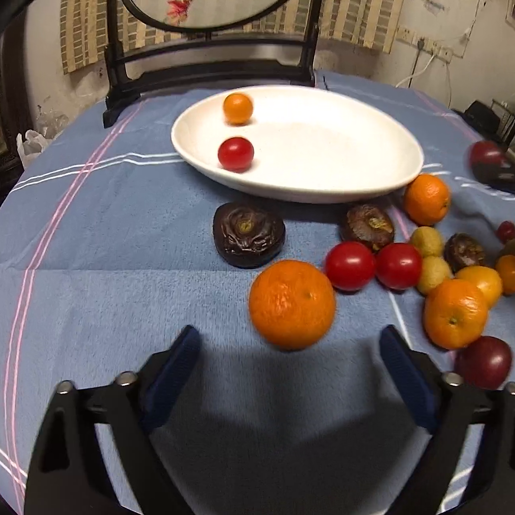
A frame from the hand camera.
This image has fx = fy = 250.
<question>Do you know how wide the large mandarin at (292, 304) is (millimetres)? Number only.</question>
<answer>42</answer>
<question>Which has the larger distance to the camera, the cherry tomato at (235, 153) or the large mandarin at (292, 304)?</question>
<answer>cherry tomato</answer>
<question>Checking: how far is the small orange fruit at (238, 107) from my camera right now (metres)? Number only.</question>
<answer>0.224</answer>
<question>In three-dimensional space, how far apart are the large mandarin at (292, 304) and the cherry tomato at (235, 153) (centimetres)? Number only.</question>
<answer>13.3</answer>
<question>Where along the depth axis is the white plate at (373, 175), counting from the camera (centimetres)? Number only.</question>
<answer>21.3</answer>
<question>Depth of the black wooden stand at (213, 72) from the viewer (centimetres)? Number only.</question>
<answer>30.9</answer>
